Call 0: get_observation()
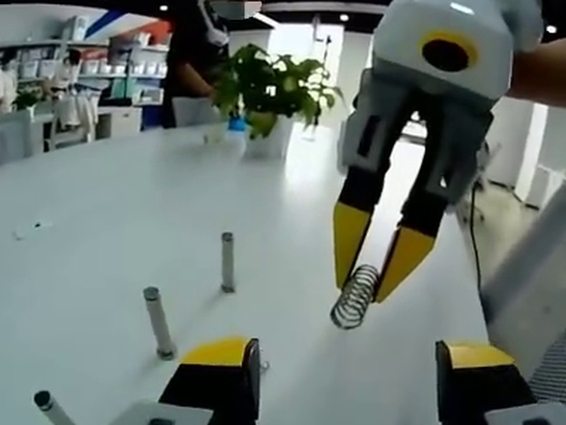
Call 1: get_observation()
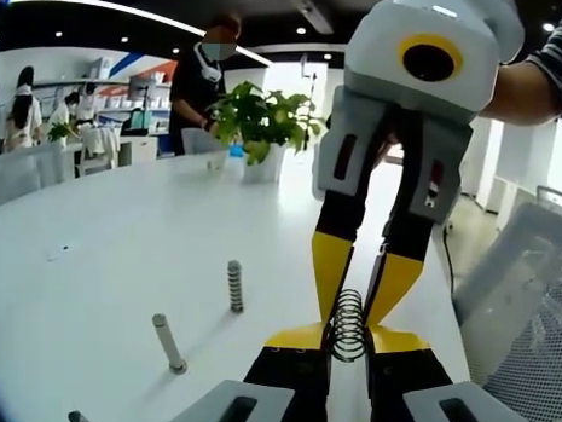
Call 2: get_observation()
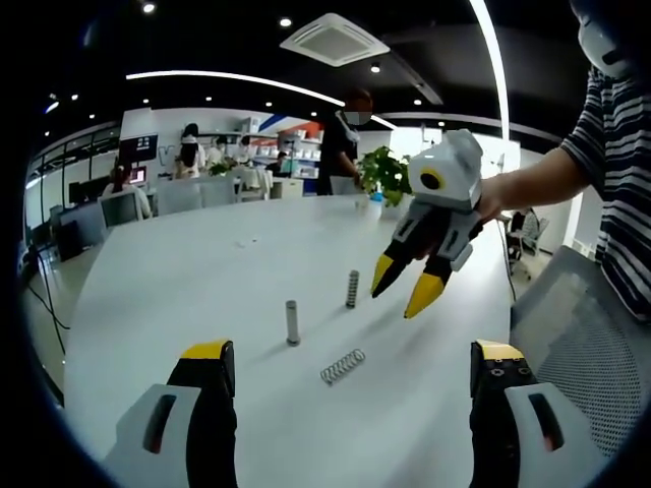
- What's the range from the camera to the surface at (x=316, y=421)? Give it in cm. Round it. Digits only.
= 14
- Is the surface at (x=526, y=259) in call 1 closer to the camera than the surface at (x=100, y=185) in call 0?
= yes
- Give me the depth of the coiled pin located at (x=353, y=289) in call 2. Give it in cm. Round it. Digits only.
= 31
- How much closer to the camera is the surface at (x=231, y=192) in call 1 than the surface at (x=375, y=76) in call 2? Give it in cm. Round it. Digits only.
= 216
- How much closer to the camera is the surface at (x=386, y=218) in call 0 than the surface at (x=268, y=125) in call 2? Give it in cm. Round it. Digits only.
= 386
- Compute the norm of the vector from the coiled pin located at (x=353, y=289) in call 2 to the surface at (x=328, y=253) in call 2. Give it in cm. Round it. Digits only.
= 22
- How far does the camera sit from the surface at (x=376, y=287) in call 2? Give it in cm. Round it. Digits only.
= 22
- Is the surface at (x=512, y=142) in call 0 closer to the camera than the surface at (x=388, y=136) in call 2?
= yes
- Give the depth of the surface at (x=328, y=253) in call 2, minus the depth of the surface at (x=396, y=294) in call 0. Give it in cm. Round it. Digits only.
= 22
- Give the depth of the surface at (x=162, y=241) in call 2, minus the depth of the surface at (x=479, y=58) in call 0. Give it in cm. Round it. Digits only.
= 37
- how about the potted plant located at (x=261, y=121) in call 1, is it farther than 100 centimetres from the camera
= no
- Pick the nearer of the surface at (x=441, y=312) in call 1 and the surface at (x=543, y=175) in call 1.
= surface at (x=441, y=312) in call 1
